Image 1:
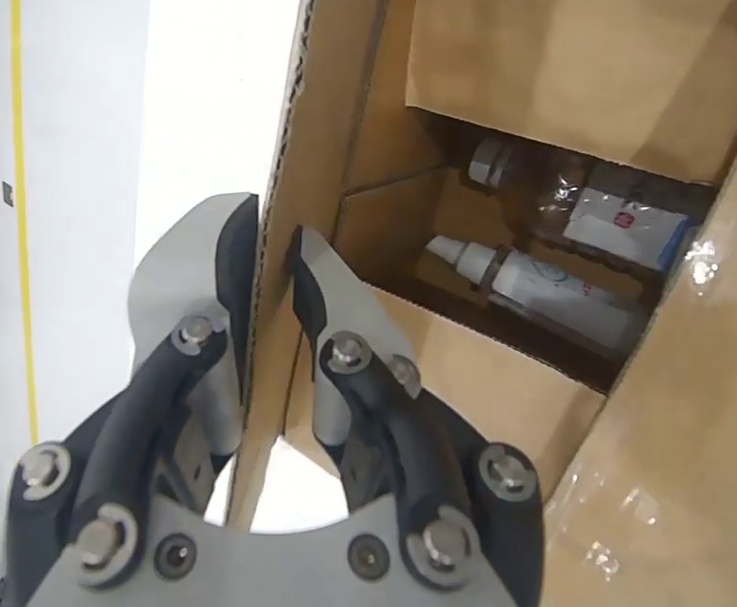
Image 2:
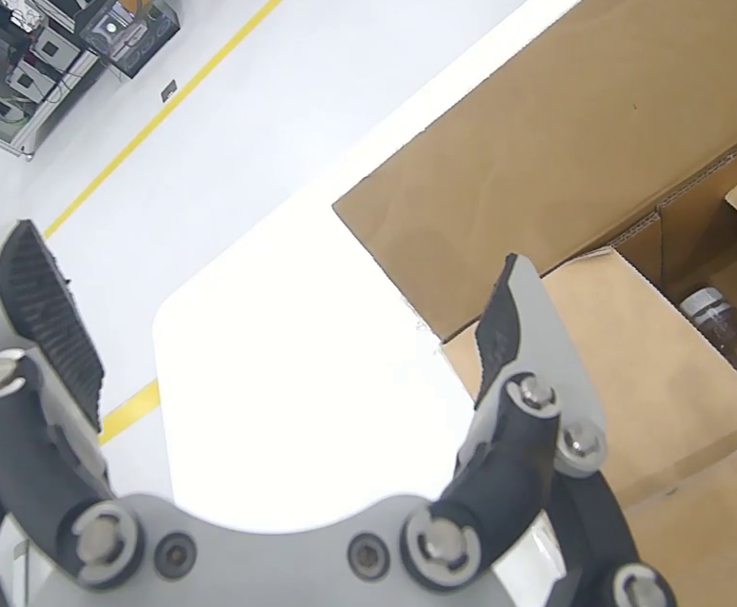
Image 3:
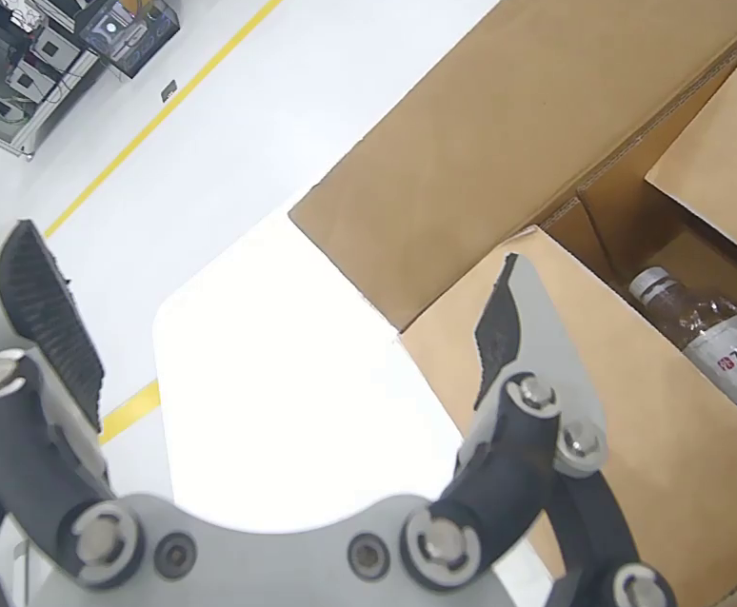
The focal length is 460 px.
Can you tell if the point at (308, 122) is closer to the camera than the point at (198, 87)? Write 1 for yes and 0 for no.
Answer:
1
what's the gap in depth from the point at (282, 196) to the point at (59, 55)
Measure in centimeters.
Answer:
About 93.8 cm further away.
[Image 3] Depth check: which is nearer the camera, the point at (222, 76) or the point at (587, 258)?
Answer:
The point at (587, 258) sits closer.
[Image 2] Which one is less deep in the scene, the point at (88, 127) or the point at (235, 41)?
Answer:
Should be the point at (235, 41).
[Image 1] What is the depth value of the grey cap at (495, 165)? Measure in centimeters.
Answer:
It's about 29.7 cm away.
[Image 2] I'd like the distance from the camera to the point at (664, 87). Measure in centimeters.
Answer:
Roughly 27.1 cm.
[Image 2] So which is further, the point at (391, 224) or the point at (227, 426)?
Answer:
That would be the point at (227, 426).
